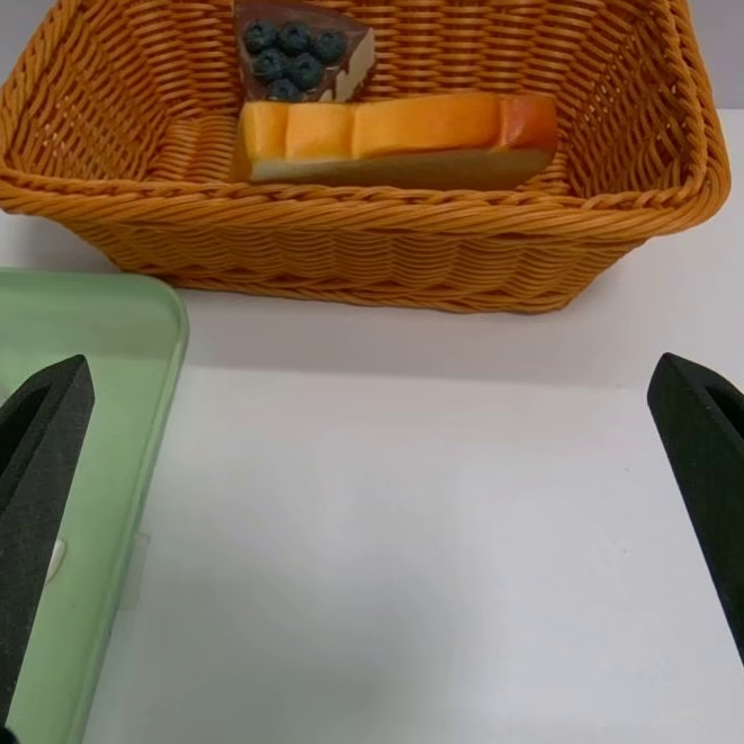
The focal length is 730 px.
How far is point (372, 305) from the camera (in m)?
0.354
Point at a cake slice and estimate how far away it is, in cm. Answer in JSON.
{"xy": [306, 48], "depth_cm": 34.4}
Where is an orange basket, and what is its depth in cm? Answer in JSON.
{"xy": [106, 133], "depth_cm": 37.8}
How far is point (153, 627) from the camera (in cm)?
27.1
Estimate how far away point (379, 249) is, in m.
0.301
